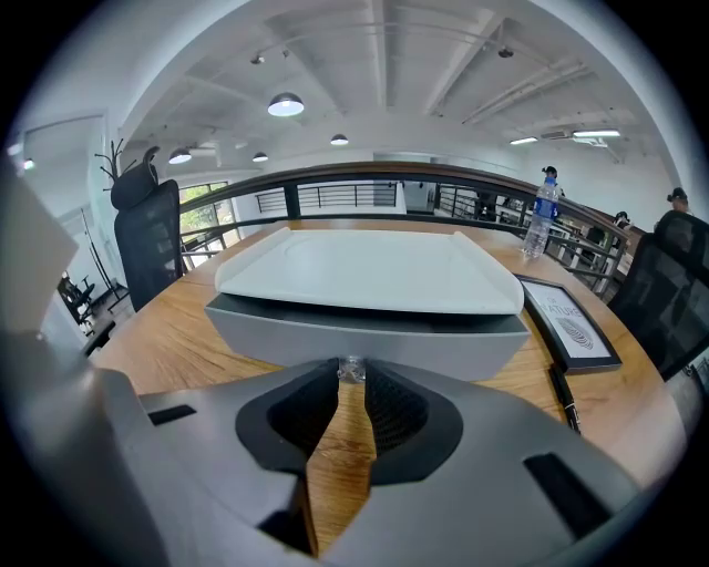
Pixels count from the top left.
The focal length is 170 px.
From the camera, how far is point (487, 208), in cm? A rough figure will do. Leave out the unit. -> 300
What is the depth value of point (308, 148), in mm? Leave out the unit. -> 4663
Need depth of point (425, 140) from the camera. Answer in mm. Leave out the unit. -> 4023
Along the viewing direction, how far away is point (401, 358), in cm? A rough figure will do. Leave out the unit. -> 11
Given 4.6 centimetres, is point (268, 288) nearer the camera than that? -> No
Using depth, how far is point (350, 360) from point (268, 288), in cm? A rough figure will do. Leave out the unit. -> 8
